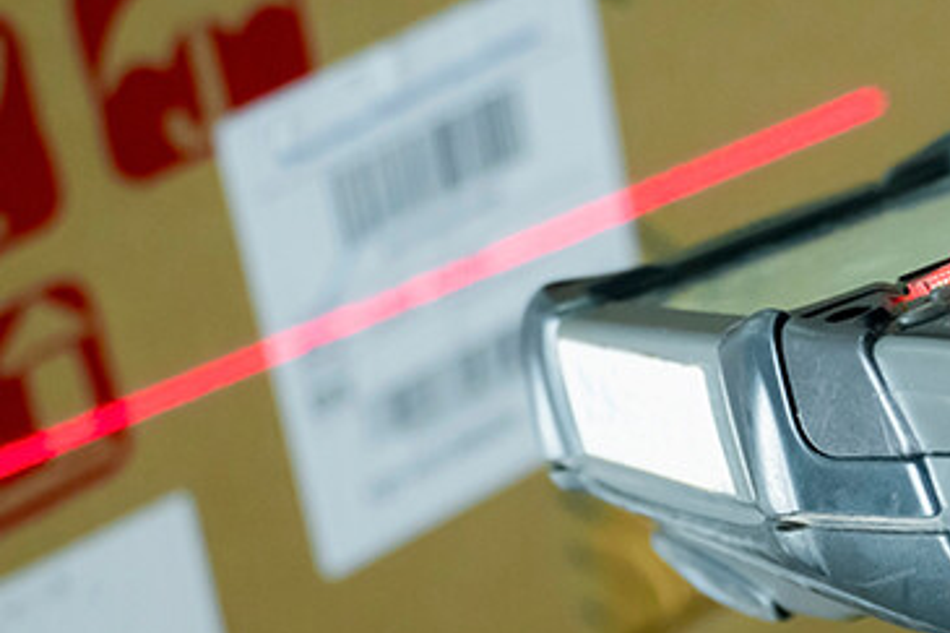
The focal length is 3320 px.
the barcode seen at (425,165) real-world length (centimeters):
4.5
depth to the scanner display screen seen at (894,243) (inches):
23.7
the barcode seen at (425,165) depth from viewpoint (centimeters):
72.8
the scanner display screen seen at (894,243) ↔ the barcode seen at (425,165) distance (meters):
0.165
